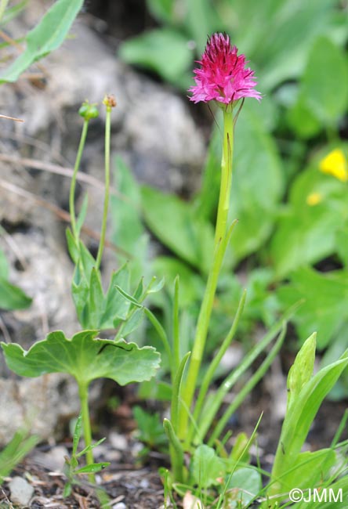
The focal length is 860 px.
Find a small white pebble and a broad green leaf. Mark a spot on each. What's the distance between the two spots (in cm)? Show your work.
Small white pebble: at (20, 491), depth ≈ 29.2 cm
Broad green leaf: at (253, 185), depth ≈ 47.4 cm
Difference across the image ≈ 15.3 cm
Depth difference = 47.4 - 29.2 = 18.2 cm
Total distance = sqrt(difference across the image^2 + depth difference^2) = sqrt(15.3^2 + 18.2^2) = 23.8 cm
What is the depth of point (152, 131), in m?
0.487
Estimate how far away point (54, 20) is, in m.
0.318
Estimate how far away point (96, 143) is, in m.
0.454
